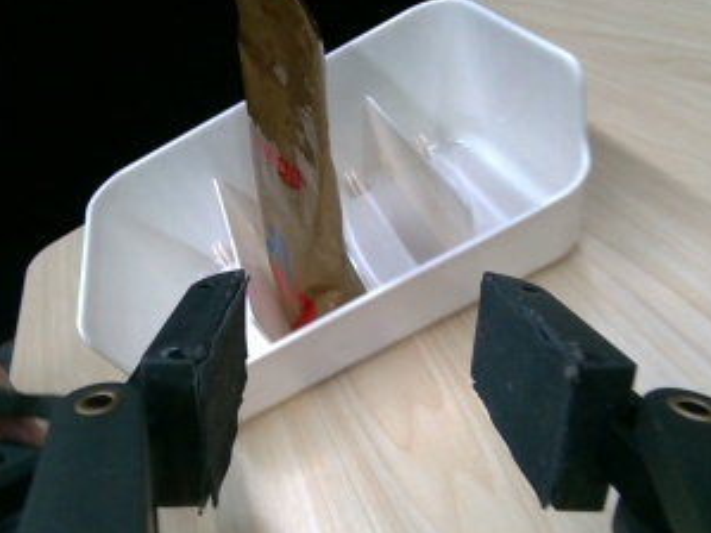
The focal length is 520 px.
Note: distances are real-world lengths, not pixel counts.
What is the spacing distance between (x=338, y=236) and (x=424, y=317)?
0.207ft

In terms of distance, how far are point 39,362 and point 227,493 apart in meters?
0.210

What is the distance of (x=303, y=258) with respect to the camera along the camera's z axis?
0.752 ft

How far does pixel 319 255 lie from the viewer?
0.735 feet

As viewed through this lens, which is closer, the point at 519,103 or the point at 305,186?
the point at 305,186

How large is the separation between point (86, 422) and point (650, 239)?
0.261 m

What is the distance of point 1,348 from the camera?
127.0 cm

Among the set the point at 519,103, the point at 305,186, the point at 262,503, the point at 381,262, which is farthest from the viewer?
the point at 381,262

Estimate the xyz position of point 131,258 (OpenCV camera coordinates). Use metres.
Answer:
(-0.130, -0.005, 0.289)

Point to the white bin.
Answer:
(521, 210)

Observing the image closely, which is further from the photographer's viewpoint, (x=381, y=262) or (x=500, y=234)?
(x=381, y=262)

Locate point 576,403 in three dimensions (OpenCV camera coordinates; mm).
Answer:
(31, 19, 75)

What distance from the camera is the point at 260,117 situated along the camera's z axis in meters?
0.224

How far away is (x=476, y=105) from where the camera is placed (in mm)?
316

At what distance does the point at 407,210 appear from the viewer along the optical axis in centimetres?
31.4

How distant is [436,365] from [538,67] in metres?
0.141

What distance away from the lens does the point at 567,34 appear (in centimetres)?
39.0

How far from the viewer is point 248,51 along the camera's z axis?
212 mm
